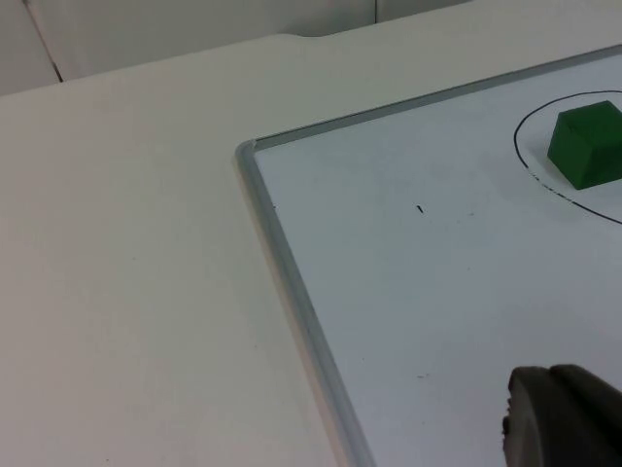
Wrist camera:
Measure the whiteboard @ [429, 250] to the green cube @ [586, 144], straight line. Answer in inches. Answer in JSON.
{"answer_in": 6.2}
